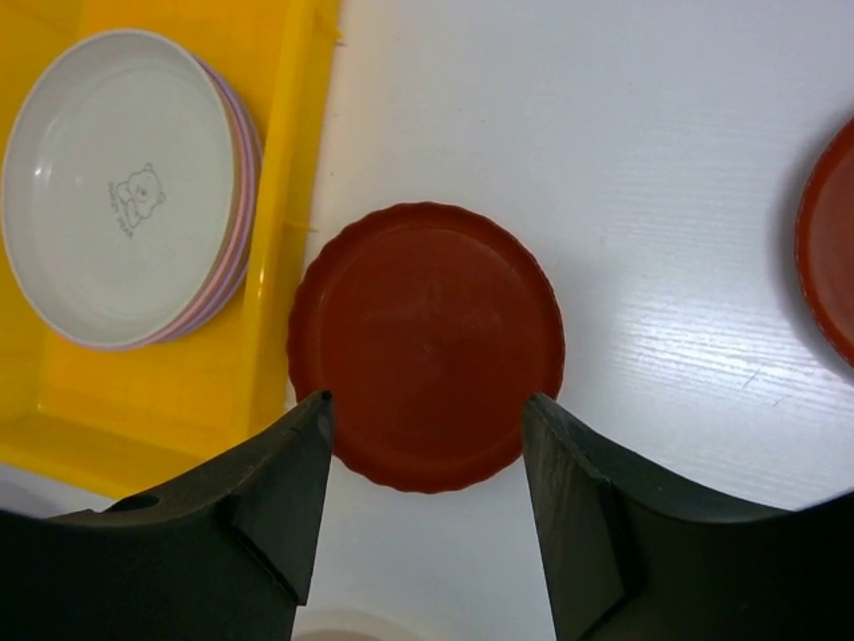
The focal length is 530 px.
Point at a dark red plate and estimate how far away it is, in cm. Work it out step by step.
Pixel: (424, 317)
Edge pixels: (347, 227), (509, 464)
Apparent span = √((509 − 347)² + (464 − 227)²) = 287 px
True span ≈ 17.5 cm
Depth = focal length × true span / apparent span = 530 × 17.5 / 287 = 32.3 cm
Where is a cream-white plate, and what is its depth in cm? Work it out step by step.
Pixel: (120, 167)
Edge pixels: (120, 31), (120, 347)
Apparent span = 347 − 31 = 316 px
True span ≈ 19.7 cm
Depth = focal length × true span / apparent span = 530 × 19.7 / 316 = 33.0 cm
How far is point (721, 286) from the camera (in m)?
0.28
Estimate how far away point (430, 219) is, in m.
0.32
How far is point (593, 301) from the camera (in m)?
0.30
